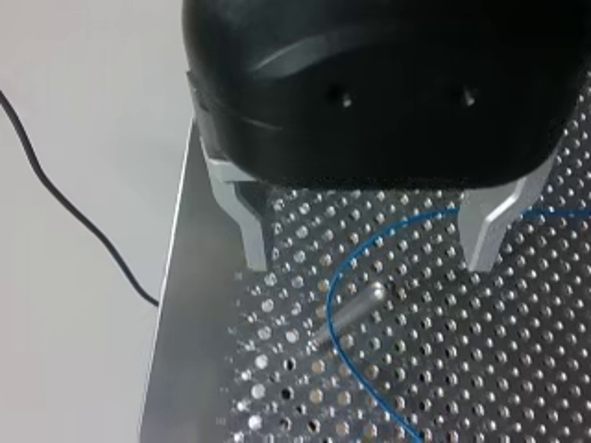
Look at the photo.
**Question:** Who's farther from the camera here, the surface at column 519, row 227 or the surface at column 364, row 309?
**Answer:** The surface at column 519, row 227.

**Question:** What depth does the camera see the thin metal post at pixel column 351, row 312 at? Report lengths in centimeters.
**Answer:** 29.9 cm.

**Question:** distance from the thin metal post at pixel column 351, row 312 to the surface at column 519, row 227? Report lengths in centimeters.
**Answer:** 22.8 cm.

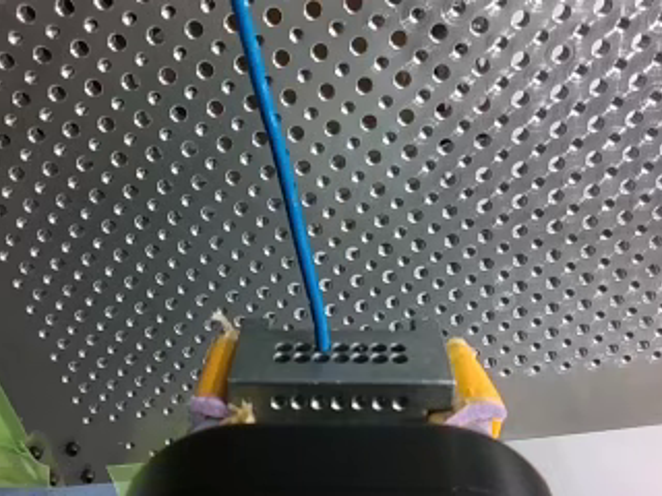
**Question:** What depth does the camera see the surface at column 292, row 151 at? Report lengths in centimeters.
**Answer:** 34.8 cm.

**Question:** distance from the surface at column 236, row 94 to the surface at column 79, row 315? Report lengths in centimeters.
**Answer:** 18.7 cm.

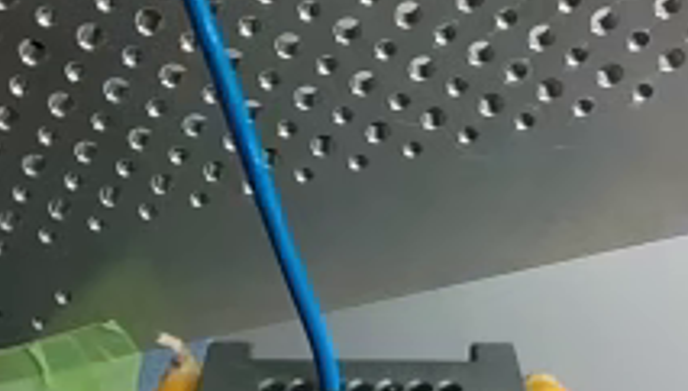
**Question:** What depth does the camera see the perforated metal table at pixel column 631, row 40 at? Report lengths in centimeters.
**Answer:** 32.7 cm.

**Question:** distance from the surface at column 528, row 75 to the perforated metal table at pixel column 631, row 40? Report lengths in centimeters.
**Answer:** 3.5 cm.

